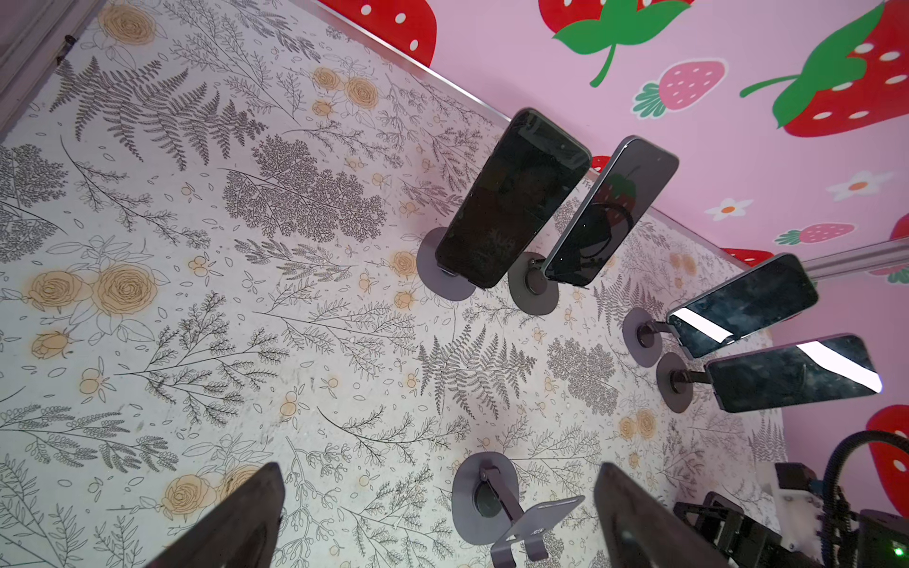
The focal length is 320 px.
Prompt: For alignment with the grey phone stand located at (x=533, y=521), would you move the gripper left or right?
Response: Hmm, right.

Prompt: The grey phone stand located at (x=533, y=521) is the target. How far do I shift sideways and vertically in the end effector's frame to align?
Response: Go 7.8 centimetres to the right and 18.2 centimetres down.

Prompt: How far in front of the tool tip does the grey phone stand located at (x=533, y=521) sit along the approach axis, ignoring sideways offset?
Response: About 9.4 centimetres.

